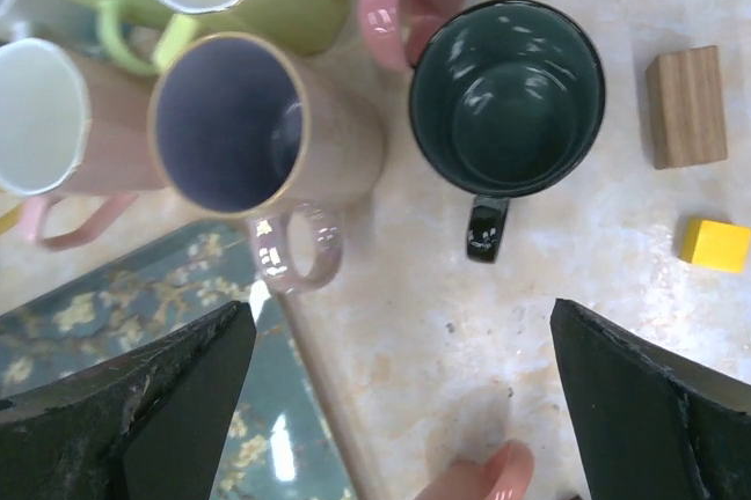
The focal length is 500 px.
> How far past the fingertips, in the pointing direction, is the yellow block at x=716, y=241, in centimetres? Roughly is fine. Reply in plain English.
Looks like 9 cm.
> L/R offset to the yellow block at x=716, y=241 from the tips, in centimetres? Roughly is fine. Reply in plain English.
Estimate: 17 cm to the right.
